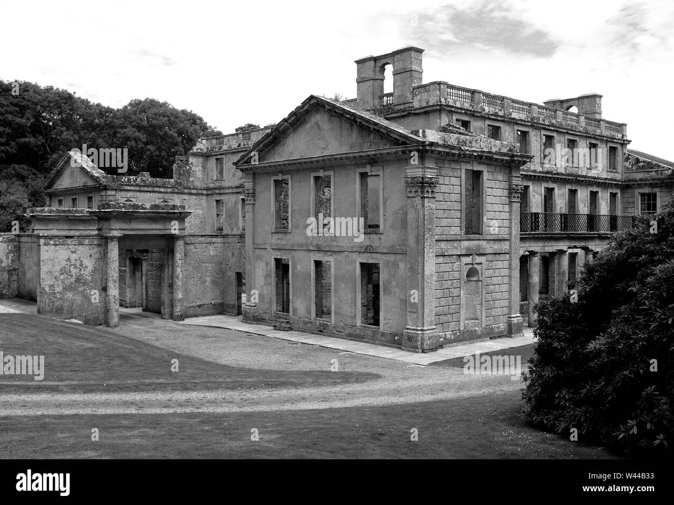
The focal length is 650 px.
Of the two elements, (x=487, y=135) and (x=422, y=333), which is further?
(x=487, y=135)

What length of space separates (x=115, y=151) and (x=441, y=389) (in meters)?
50.9

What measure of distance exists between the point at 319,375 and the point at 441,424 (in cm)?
762

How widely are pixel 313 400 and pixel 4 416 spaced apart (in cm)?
747

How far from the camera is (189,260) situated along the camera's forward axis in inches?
1436

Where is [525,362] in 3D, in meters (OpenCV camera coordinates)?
(6.88, 4.03, 23.80)

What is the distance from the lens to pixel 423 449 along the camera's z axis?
38.5 ft

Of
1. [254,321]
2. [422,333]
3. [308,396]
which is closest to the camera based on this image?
[308,396]

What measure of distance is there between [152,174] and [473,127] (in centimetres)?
3968

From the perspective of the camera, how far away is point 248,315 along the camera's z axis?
34.2 m

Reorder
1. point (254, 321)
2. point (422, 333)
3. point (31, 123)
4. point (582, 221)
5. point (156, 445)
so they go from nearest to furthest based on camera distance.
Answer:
1. point (156, 445)
2. point (422, 333)
3. point (254, 321)
4. point (582, 221)
5. point (31, 123)

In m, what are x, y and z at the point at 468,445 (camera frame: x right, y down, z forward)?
(2.45, 3.59, 12.12)

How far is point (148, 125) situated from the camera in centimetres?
6432

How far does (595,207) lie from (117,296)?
30423 mm

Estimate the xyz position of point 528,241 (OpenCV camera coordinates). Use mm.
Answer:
(9964, -595, 33904)

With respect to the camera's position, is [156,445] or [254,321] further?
[254,321]

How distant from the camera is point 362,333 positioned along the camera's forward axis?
92.3 feet

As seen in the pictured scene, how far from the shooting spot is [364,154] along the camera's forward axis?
27.5 meters

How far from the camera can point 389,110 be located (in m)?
36.0

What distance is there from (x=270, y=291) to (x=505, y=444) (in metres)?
22.1

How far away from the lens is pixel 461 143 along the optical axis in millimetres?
27265

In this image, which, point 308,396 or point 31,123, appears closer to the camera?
point 308,396

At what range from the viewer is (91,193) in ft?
140
